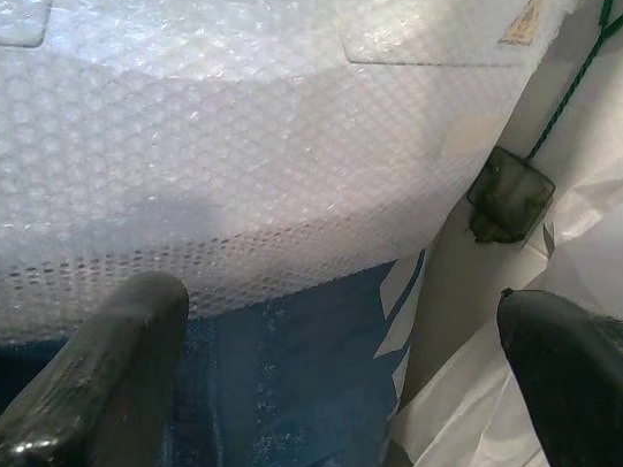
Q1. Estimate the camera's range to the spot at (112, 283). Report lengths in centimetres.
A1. 25.5 cm.

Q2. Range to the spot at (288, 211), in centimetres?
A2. 29.2 cm.

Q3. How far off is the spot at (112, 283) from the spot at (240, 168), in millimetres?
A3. 96 mm.

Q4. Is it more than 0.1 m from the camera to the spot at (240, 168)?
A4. Yep.

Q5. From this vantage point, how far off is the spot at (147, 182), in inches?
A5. 8.9 in.

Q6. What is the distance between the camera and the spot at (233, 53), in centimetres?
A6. 21.3 cm.

